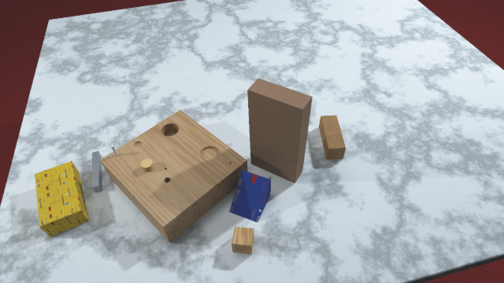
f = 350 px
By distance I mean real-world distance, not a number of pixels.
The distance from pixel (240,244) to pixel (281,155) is 0.190m.
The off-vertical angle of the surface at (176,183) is 90 deg.
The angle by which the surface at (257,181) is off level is 39 deg.
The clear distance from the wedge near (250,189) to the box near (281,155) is 0.050m.
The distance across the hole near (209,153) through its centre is 0.039m.
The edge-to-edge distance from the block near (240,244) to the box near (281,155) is 0.146m.
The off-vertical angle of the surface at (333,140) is 90 deg.
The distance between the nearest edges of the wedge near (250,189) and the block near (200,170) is 0.006m.
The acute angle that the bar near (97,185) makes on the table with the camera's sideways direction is 73 deg.
